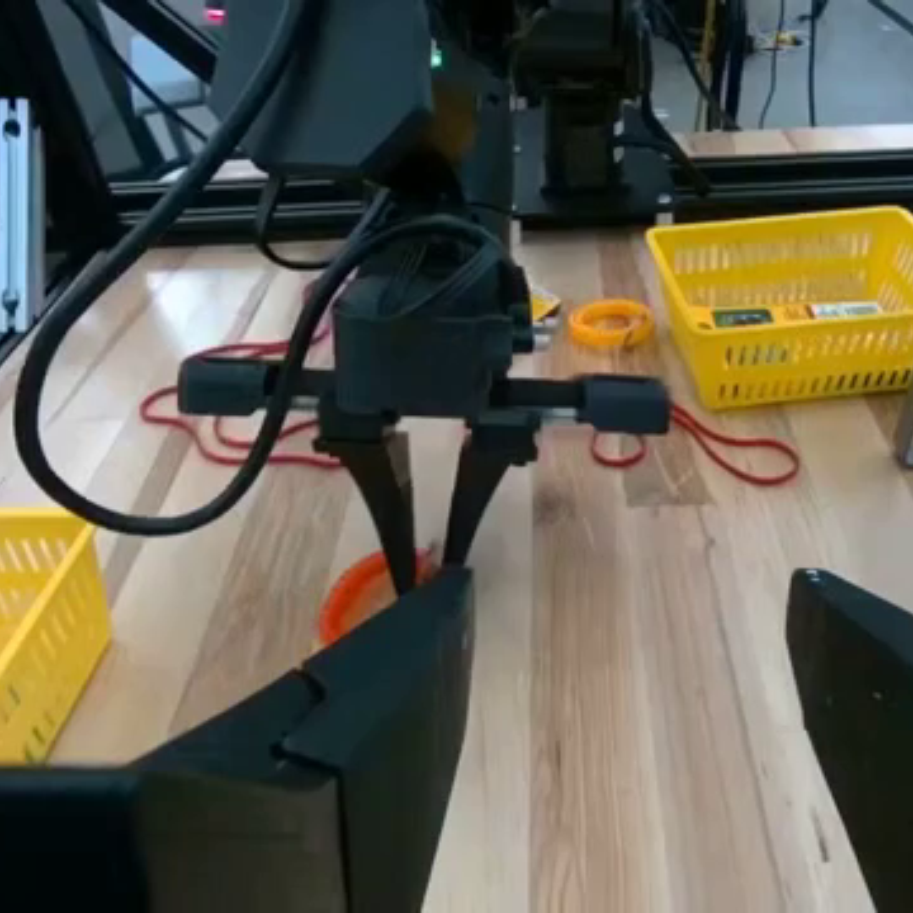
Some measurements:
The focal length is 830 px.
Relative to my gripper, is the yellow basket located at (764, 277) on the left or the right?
Pretty sure it's right.
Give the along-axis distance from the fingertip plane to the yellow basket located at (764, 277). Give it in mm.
The yellow basket located at (764, 277): 402 mm.
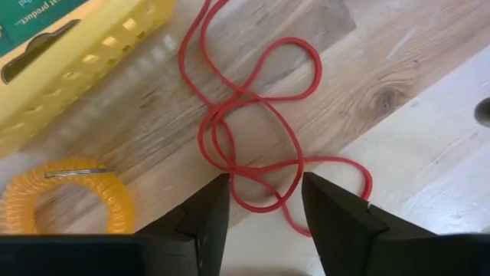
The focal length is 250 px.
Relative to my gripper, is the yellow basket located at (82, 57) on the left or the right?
Pretty sure it's left.
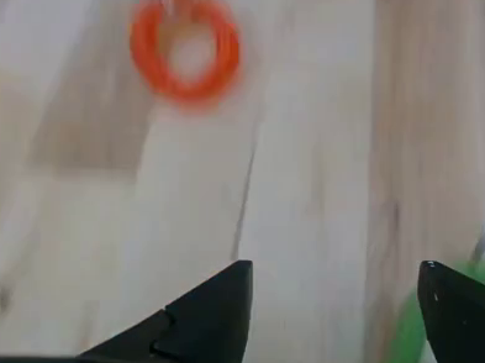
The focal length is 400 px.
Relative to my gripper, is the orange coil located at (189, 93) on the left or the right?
Pretty sure it's left.
